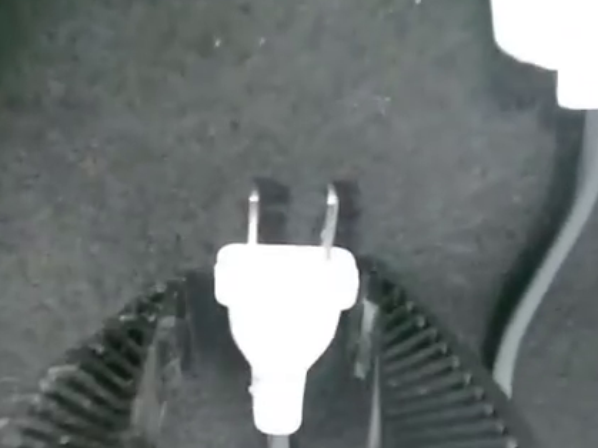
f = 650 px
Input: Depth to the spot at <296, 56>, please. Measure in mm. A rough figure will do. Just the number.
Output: 102
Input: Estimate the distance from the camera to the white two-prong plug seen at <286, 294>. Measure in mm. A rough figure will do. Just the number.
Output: 107
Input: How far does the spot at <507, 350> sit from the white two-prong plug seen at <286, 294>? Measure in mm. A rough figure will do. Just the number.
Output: 48
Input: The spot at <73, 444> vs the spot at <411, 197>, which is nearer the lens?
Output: spot at <73, 444>
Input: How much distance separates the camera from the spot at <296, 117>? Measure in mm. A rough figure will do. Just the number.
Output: 107
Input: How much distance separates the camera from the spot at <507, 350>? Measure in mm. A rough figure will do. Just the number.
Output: 128
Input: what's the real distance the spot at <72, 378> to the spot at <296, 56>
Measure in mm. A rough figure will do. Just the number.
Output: 61
